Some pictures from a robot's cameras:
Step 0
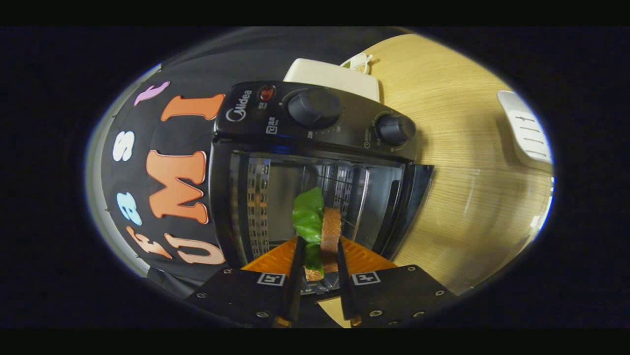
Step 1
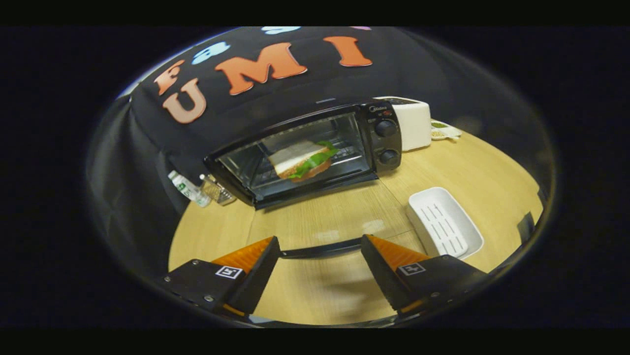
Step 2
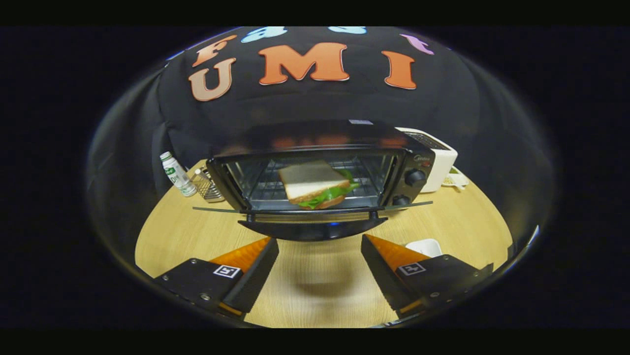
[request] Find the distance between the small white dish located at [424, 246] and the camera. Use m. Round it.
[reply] around 0.22 meters
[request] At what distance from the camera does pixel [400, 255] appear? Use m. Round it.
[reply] around 0.10 meters
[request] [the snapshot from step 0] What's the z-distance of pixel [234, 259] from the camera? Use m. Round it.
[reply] around 0.12 meters
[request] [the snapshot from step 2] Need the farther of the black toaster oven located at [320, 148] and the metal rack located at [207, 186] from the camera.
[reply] the metal rack
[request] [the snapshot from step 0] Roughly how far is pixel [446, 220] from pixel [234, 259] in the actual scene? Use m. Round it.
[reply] around 0.21 meters
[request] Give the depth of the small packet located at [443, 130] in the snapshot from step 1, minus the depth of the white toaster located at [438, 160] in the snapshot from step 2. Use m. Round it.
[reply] 0.06 meters
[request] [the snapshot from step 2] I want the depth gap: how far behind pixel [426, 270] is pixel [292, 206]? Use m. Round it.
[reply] around 0.27 meters
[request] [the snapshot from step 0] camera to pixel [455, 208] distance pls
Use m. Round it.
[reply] around 0.11 meters
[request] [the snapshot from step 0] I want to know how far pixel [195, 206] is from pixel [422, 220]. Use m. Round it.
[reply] around 0.73 meters
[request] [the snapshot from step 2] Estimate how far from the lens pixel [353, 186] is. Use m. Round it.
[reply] around 0.28 meters
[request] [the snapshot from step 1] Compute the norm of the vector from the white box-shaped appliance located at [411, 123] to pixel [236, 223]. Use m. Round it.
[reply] around 0.52 meters
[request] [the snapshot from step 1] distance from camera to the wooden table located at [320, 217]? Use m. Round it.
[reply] around 0.30 meters
